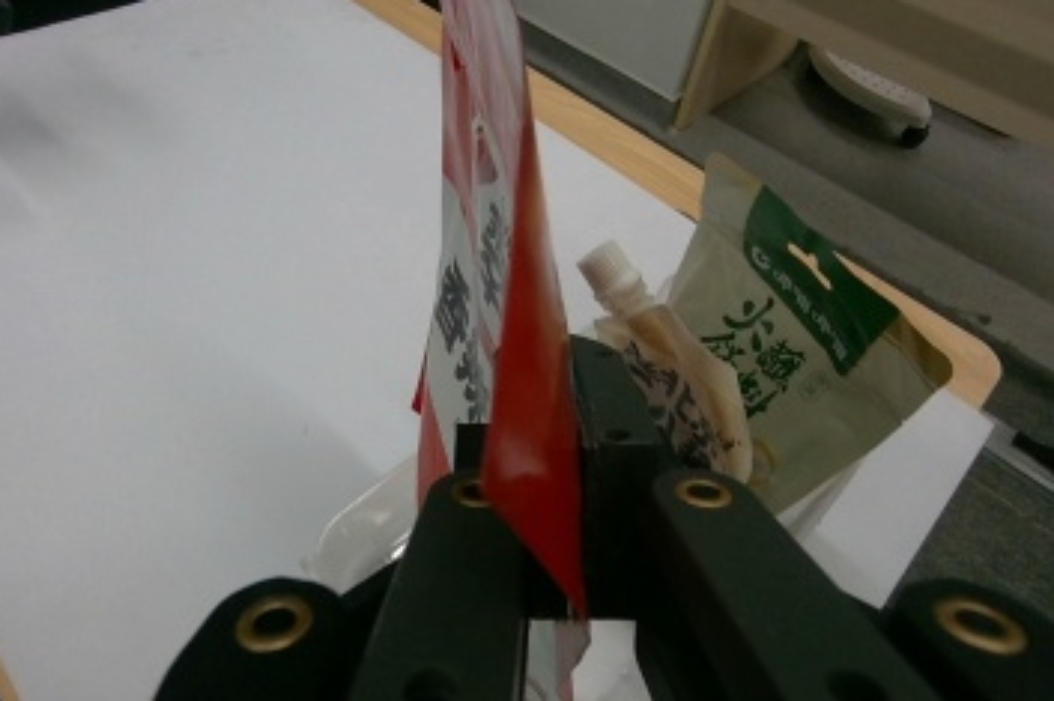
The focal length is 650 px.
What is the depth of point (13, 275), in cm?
41.6
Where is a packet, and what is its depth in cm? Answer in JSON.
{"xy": [840, 368], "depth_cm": 26.3}
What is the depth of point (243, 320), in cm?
40.9
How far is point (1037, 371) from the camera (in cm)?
125.6
